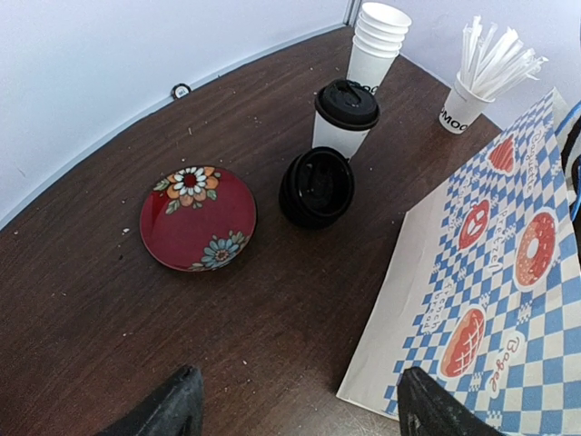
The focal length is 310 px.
From this photo, how wide is the black lid seen at (343, 102)? Use a full sentence.
=> The span of the black lid seen at (343, 102) from edge to edge is 8.2 cm.
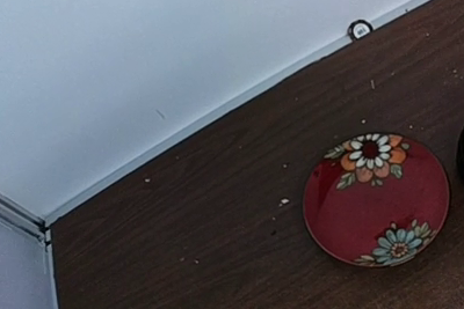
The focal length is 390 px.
From this photo, how wide is the red plate? Use a full sentence.
=> The span of the red plate from edge to edge is 15.4 cm.
